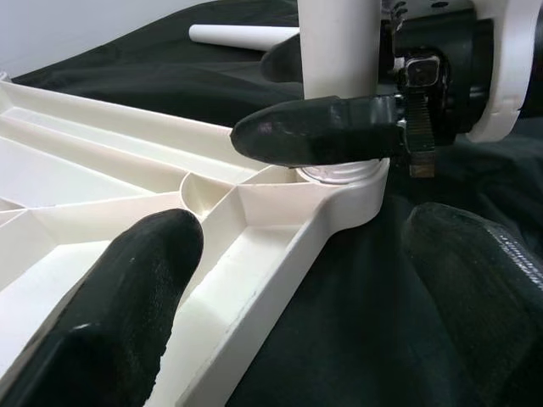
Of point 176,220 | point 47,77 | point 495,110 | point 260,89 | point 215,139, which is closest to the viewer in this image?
point 176,220

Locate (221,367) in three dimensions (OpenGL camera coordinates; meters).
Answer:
(-0.017, -0.055, -0.114)

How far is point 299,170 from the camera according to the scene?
7.00 inches

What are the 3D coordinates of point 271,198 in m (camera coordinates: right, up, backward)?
(-0.001, 0.002, -0.171)

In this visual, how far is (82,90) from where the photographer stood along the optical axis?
359mm

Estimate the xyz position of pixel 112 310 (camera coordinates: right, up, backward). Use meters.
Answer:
(-0.027, -0.018, -0.058)

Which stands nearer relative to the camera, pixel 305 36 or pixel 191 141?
pixel 305 36

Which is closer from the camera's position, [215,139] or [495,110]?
[495,110]

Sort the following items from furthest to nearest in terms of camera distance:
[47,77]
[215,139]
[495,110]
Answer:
[47,77] → [215,139] → [495,110]

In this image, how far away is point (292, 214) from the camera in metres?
0.175

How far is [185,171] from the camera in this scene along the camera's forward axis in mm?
203

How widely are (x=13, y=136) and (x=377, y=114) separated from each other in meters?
0.304

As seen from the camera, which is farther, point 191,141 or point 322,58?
point 191,141

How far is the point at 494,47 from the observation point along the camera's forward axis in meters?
0.114

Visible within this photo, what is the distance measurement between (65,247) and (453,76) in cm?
20.3

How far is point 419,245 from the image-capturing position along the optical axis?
0.299 feet

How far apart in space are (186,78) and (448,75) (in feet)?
0.927

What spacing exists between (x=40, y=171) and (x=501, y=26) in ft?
0.921

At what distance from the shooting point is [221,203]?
0.164m

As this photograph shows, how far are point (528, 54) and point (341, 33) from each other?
0.210ft

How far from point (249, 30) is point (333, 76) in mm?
295

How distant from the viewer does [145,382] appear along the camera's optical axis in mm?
67

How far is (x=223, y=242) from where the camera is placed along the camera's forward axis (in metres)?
0.172
